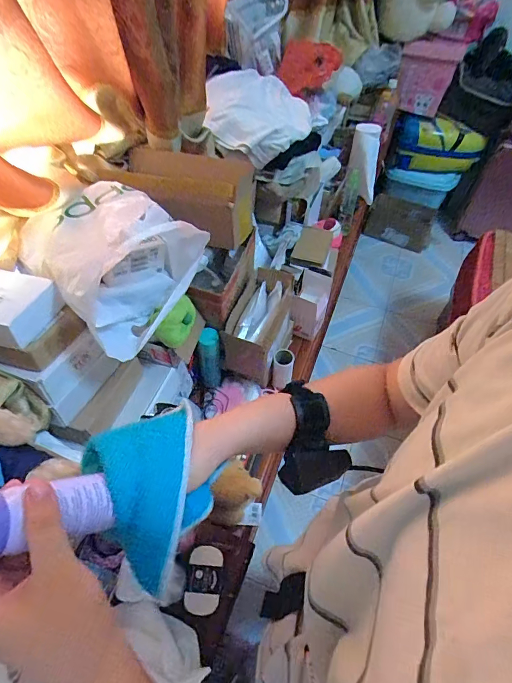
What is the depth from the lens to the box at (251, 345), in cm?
87.7
